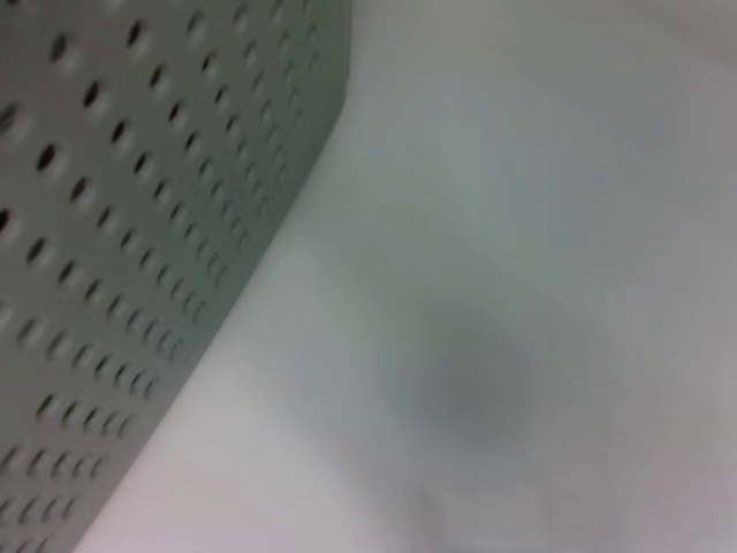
> Which sits in front relative to the camera, pixel 32,192 or pixel 96,452?
a. pixel 32,192
b. pixel 96,452
a
> So how far away from us is pixel 411,364 in this picture?
a. 35.4 cm
b. 11.5 cm
c. 20.2 cm
d. 6.6 cm
c
> Does pixel 613,100 lie beyond 50 cm of the camera?
a. No
b. Yes
a
